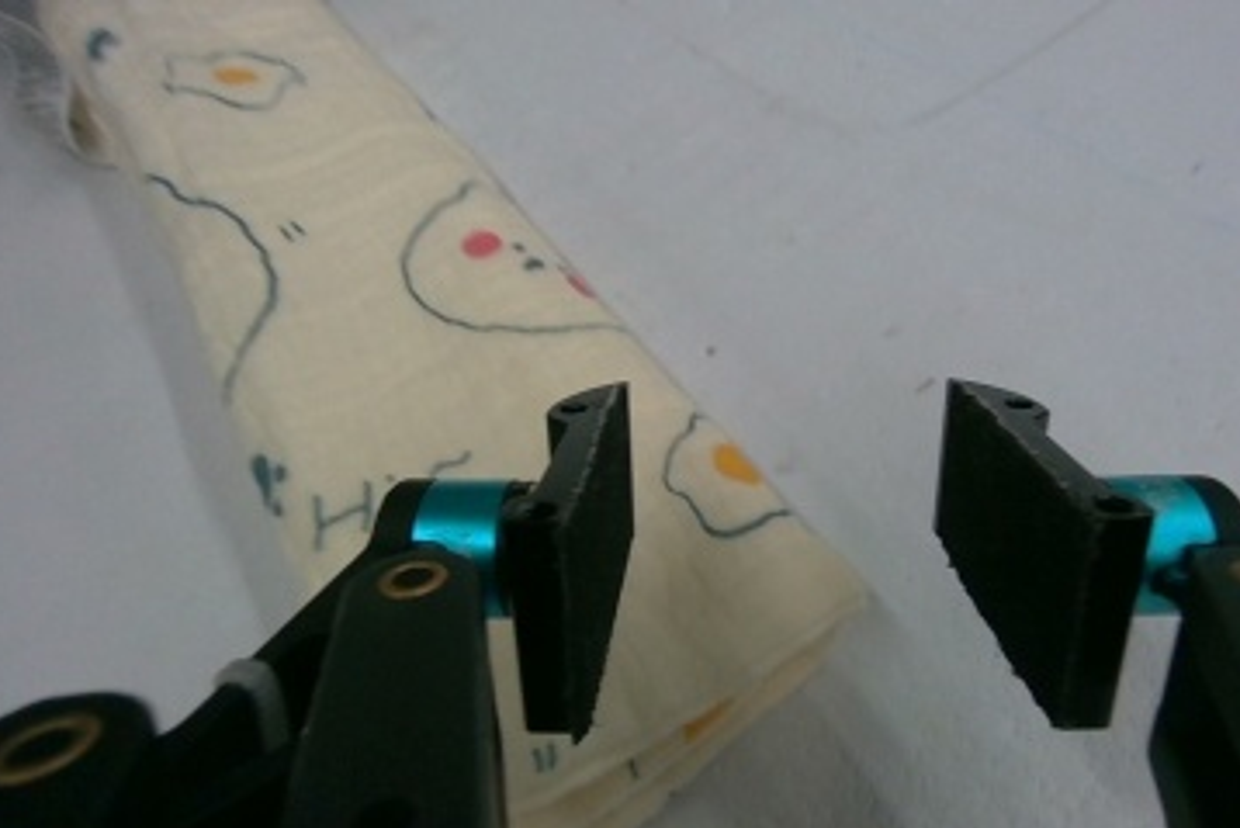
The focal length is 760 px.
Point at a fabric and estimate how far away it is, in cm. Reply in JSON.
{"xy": [400, 320], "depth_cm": 13.7}
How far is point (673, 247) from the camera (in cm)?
17.7
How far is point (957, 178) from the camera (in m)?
0.178
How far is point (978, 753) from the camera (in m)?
0.113
